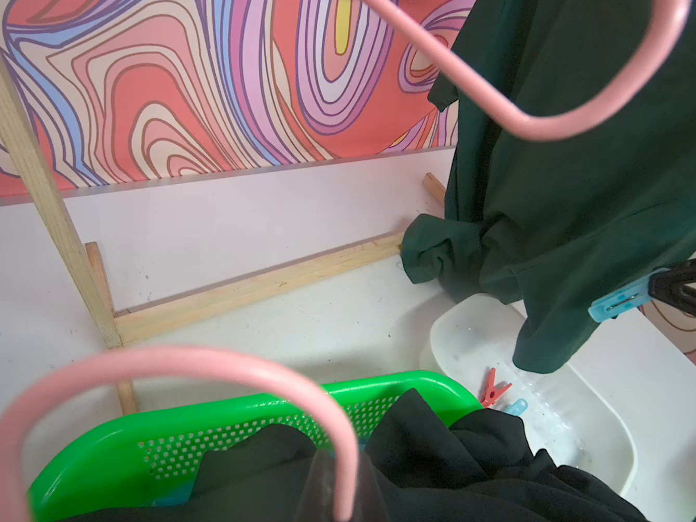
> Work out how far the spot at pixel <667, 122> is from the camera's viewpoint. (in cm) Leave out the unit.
30.0
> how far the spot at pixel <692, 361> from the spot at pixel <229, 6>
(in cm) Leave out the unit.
94.4
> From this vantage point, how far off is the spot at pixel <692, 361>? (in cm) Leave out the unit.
65.2
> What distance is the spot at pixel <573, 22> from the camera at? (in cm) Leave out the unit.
39.1
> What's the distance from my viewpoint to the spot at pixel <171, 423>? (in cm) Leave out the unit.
25.9
